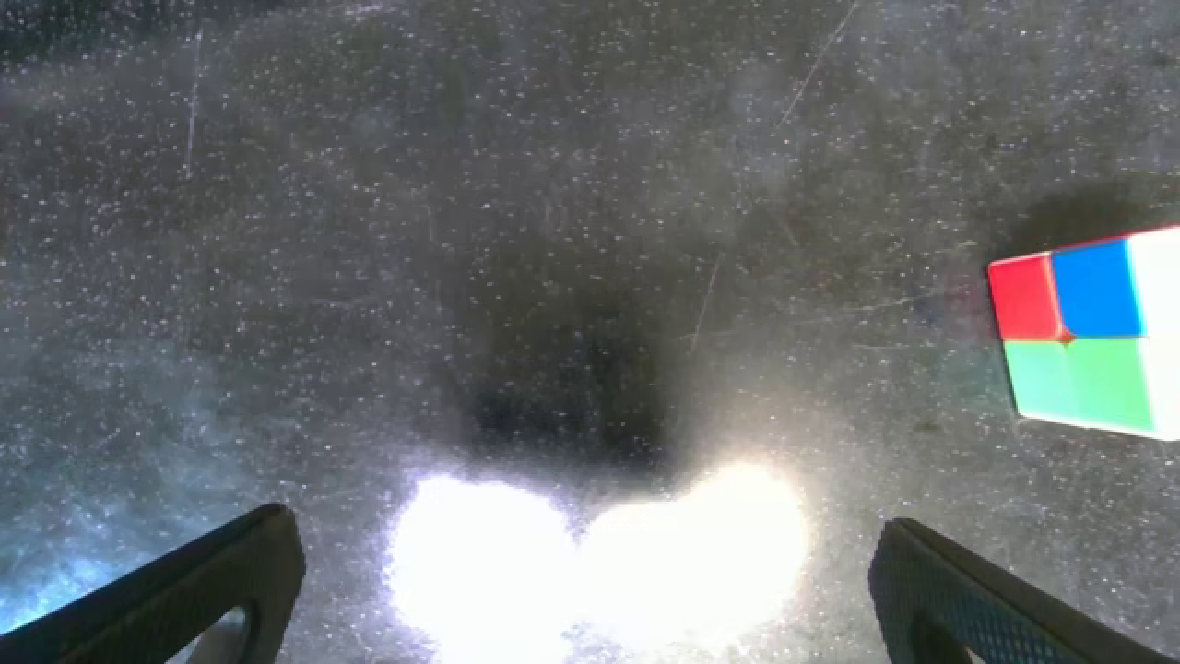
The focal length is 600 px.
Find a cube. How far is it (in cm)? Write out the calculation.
Location: (1092, 332)
Edge pixels: (1084, 246), (1084, 426)
Apparent span = 426 − 246 = 180 px
True span ≈ 5.2 cm
Depth = focal length × true span ÷ apparent span = 600 × 5.2 ÷ 180 = 17.3 cm
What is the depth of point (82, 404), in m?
0.192
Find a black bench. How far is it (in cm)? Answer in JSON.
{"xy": [369, 220], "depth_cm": 19.2}
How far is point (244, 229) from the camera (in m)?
0.191
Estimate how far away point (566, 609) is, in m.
0.196
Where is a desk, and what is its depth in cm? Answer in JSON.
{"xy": [461, 220], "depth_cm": 19.3}
